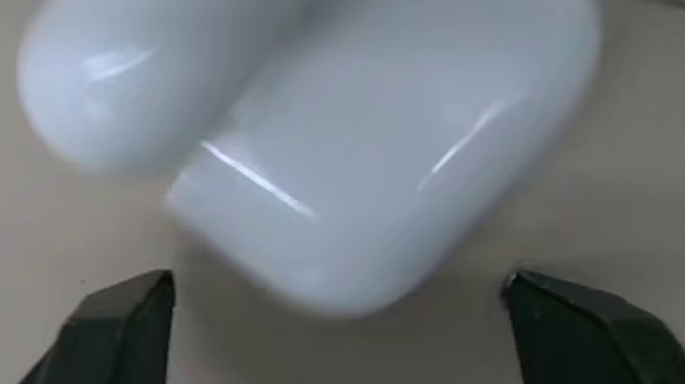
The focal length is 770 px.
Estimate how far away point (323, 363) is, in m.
0.092
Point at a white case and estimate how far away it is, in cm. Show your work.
Location: (394, 120)
Opposite edges: (305, 30), (511, 184)
Apparent span = √((511 − 305)² + (184 − 30)²) = 257 px
Physical span ≈ 2.6 cm
Depth = focal length × physical span ÷ apparent span = 770 × 2.6 ÷ 257 = 7.8 cm
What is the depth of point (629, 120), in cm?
8.6
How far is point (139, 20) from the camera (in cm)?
6.7
